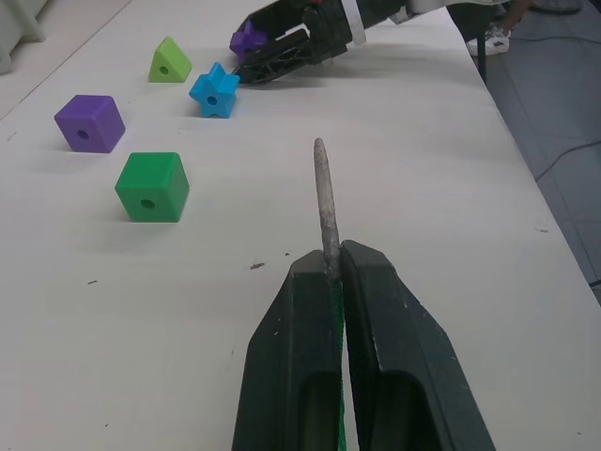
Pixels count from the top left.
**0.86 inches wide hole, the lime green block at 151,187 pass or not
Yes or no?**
no

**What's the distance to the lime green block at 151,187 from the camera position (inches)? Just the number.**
7.8

